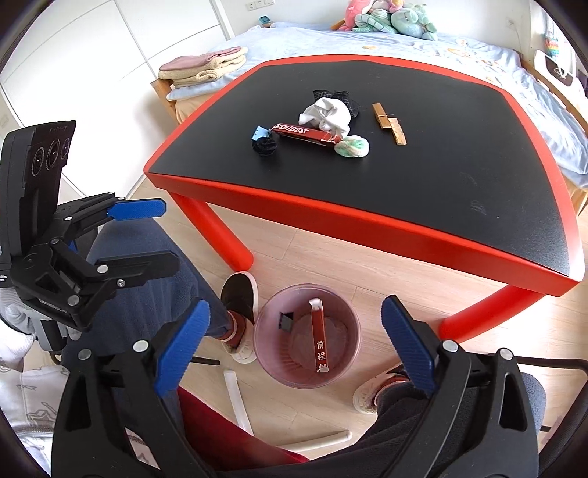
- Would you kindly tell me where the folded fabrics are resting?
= The folded fabrics are on the left corner of the bed, behind the table.
- the green-white wad at <352, 146> further than 16 centimeters from cam
Reply YES or NO.
= YES
- The pink trash bin at <272, 368> is how far from the camera? Report lengths in cm. Digits only.
= 39
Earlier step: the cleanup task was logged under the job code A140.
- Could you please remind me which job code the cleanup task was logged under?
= Job code A140
- Estimate how far from the lens the red box at <301, 133> is. Report lengths in cm. Digits only.
= 25
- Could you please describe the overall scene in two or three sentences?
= A robot or hand-held gripper with black and blue parts is working in a room with a light wood floor, facing a low table. A few crumpled wads and small pieces of packaging are scattered on the table. Behind it is a bed with light blue bedding, folded fabric and plush toys.
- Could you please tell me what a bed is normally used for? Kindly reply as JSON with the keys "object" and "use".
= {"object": "bed", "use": "sleeping or resting"}
- Camera-to-black wad at <264, 145> range? Report lengths in cm. Digits only.
= 25
